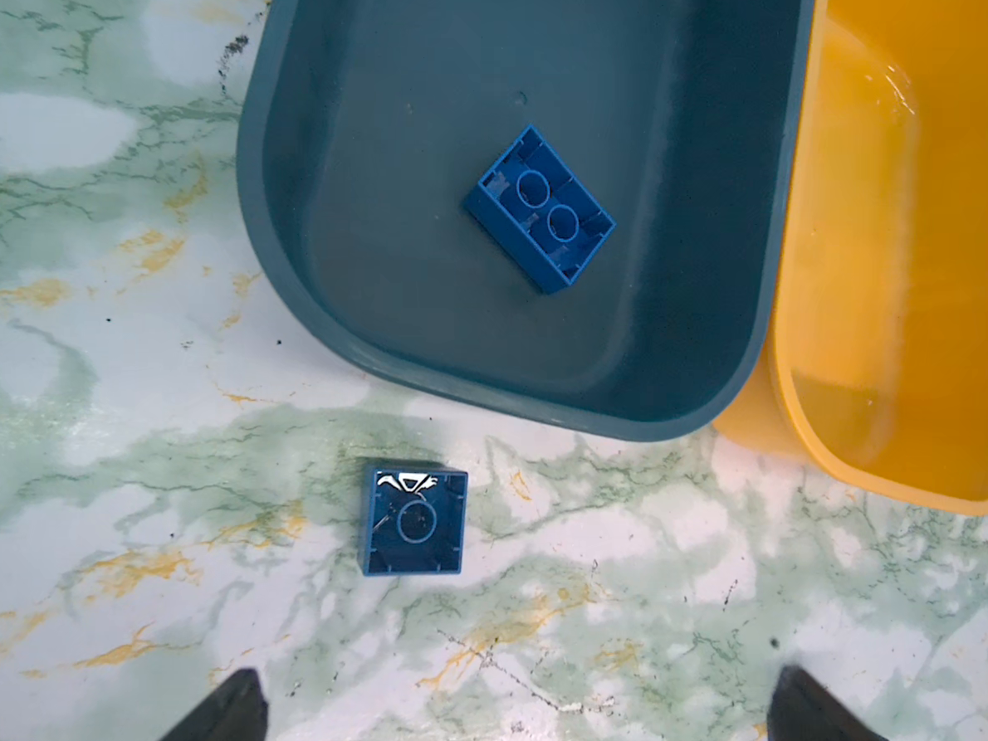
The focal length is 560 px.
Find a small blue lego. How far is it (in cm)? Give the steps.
Pixel: (527, 199)
Endpoints: (504, 247), (576, 180)
Size in the image = √((576 − 504)² + (247 − 180)²) = 98 px
Real size ≈ 3.6 cm
Distance from the camera = focal length × real size / size in the image = 560 × 3.6 / 98 = 20.6 cm
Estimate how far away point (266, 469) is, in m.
0.186
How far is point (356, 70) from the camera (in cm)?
20.0
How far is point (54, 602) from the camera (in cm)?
16.2
